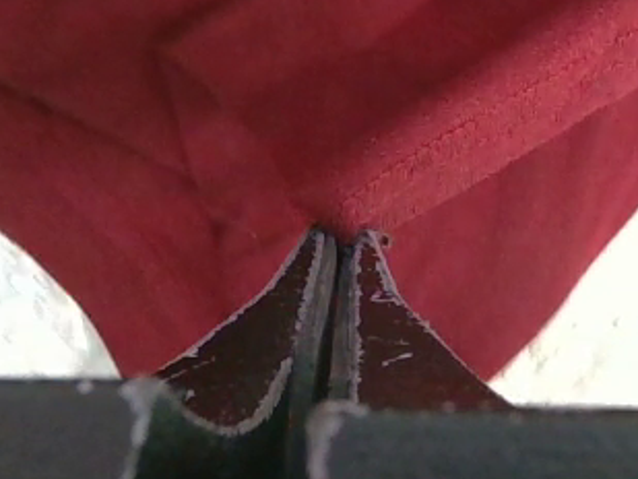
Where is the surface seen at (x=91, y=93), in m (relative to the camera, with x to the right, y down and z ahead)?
(-0.049, -0.032, 0.178)

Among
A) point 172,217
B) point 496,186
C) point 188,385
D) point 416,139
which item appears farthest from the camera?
point 496,186

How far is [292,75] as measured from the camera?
18.9cm

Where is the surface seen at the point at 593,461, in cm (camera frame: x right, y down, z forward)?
(1.1, 0.9, 3.2)

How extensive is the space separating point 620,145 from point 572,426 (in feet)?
0.753

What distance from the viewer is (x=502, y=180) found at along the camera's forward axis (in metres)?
0.234

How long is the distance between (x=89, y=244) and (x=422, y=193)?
0.087 metres

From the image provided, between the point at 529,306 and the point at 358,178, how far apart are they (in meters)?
0.131

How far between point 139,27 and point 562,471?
6.38 inches

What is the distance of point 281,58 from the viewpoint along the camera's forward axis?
188 mm

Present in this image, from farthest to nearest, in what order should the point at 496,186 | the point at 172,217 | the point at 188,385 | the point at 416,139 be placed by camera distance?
the point at 496,186
the point at 172,217
the point at 416,139
the point at 188,385

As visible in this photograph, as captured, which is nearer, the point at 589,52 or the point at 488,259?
the point at 589,52

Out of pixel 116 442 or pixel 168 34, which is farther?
pixel 168 34

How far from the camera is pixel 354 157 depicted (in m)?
0.141

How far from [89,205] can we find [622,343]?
0.699 ft

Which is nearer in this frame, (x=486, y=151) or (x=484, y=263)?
(x=486, y=151)

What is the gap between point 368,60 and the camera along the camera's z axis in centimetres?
19.0

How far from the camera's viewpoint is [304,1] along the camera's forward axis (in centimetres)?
18.7

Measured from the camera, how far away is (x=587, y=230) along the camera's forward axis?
0.251 metres

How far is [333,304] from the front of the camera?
109mm

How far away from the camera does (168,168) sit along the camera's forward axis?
194 mm

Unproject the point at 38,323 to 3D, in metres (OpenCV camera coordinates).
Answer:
(-0.066, 0.019, 0.200)

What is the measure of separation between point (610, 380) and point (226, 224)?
0.614 ft
